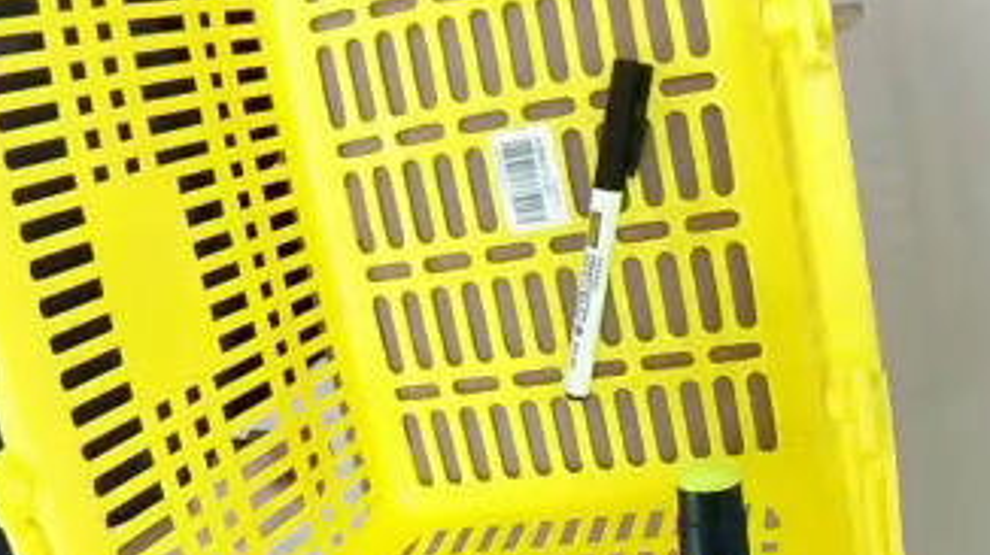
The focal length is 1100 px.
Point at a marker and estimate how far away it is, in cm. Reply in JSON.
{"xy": [624, 128], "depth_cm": 40.2}
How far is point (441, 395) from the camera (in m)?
0.463
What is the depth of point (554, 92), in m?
0.414
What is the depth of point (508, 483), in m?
0.471
